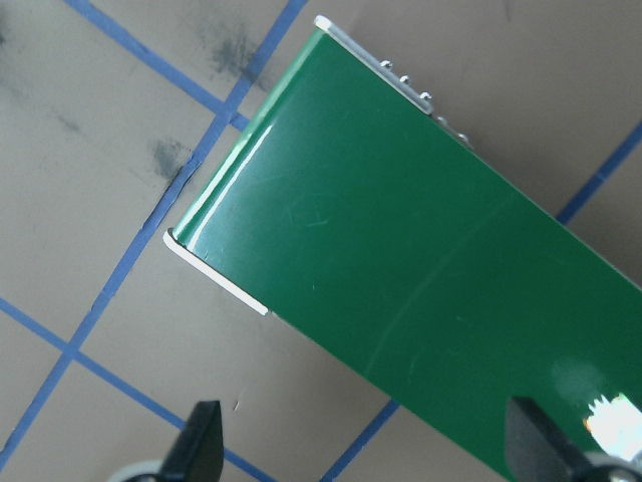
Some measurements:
depth at pixel <55, 98> ... 0.34 m
depth at pixel <26, 202> ... 0.36 m
depth at pixel <411, 126> ... 0.26 m
